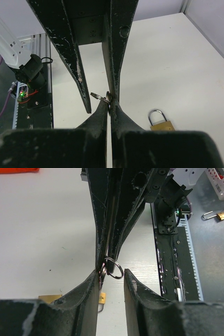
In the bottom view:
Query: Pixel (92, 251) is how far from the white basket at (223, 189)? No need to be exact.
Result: 538 mm
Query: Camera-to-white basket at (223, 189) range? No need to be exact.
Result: 557 mm
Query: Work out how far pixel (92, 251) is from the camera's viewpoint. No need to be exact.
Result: 504 mm
